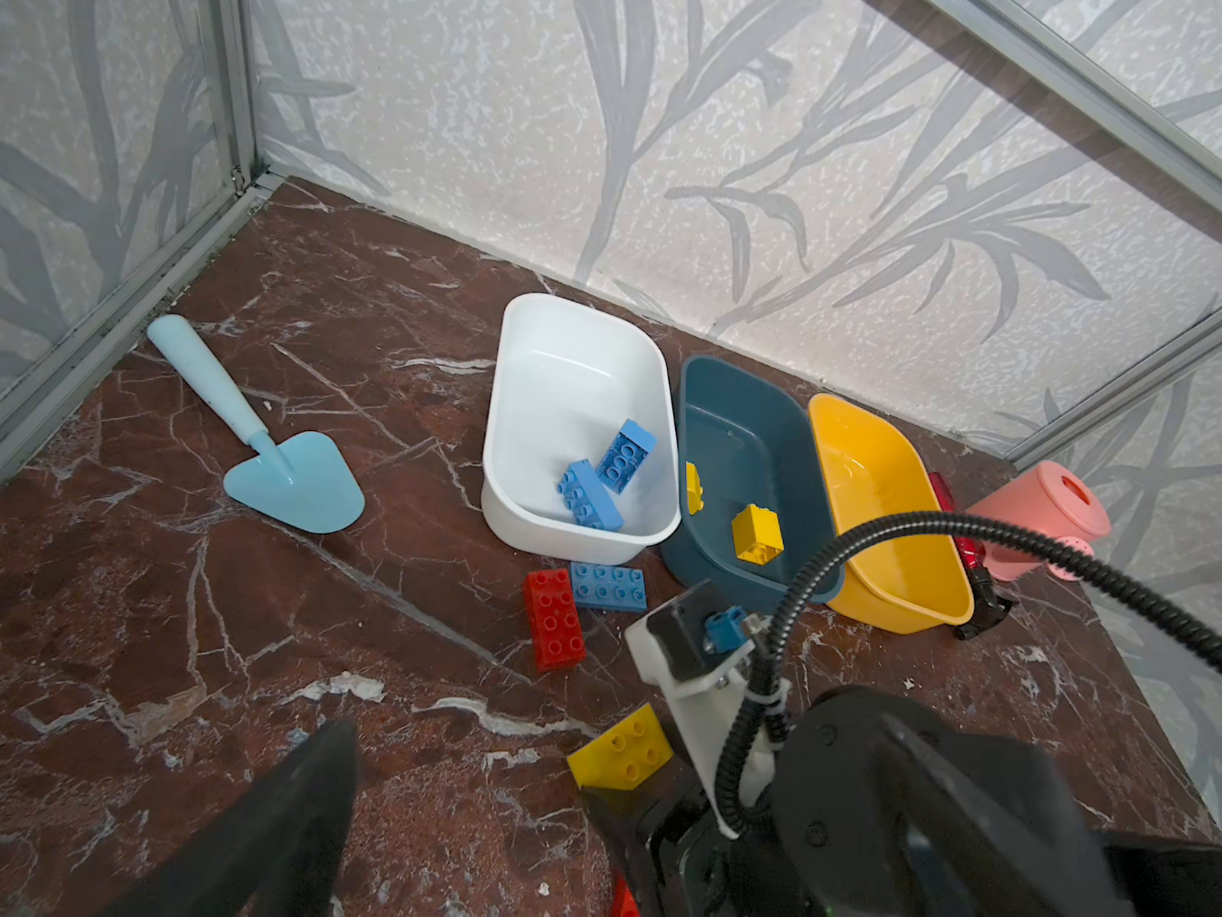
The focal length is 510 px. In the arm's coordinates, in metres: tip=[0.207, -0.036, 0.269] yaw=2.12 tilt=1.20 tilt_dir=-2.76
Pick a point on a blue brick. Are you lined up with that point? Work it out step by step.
Blue brick: at (605, 587)
Going straight down, the gripper lands at: (420, 867)
Error right in the image ≈ 0.105 m
Error up in the image ≈ 0.168 m
Image right, in the arm's axes = (cos(yaw), sin(yaw)) = (cos(2.12), sin(2.12)) = (-0.522, 0.853)
Image up, in the arm's axes = (-sin(yaw), cos(yaw)) = (-0.853, -0.522)
Move = error right × image right + error up × image up = 0.105 × (-0.522, 0.853) + 0.168 × (-0.853, -0.522) = (-0.198, 0.002) m
Target = tip + move = (0.207, -0.036) + (-0.198, 0.002) = (0.009, -0.034) m
Length of the move = √((-0.198)² + 0.002²) = 0.198 m
Lined up (within 0.02 m)? 0.198 ≥ 0.02, so no
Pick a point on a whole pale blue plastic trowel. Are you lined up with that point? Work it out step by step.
Whole pale blue plastic trowel: at (299, 485)
Going straight down, the gripper lands at: (420, 867)
Error right in the image ≈ -0.128 m
Error up in the image ≈ 0.201 m
Image right, in the arm's axes = (cos(yaw), sin(yaw)) = (cos(2.12), sin(2.12)) = (-0.522, 0.853)
Image up, in the arm's axes = (-sin(yaw), cos(yaw)) = (-0.853, -0.522)
Move = error right × image right + error up × image up = -0.128 × (-0.522, 0.853) + 0.201 × (-0.853, -0.522) = (-0.105, -0.214) m
Target = tip + move = (0.207, -0.036) + (-0.105, -0.214) = (0.102, -0.250) m
Length of the move = √((-0.105)² + (-0.214)²) = 0.238 m
Lined up (within 0.02 m)? 0.238 ≥ 0.02, so no
